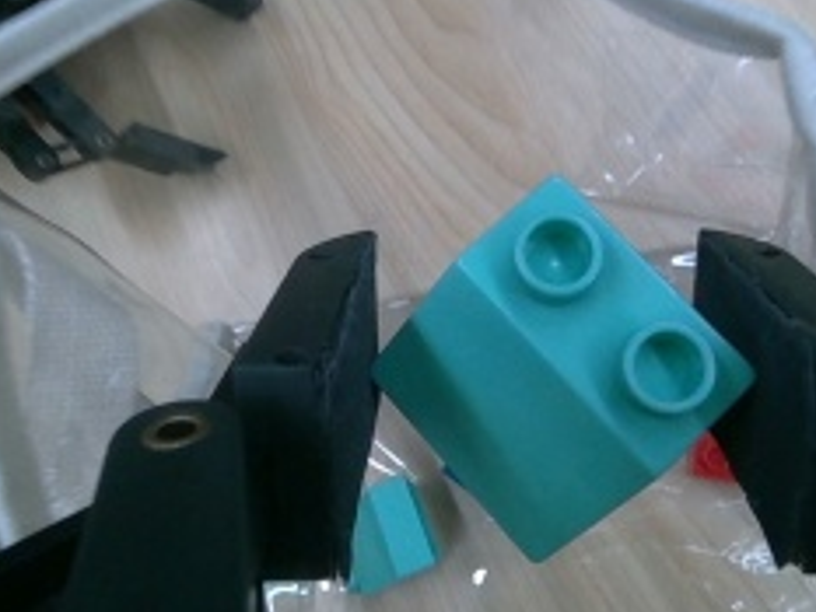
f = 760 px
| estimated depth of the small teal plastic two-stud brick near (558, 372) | 7.8 cm |
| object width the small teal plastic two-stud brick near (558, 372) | 3.2 cm |
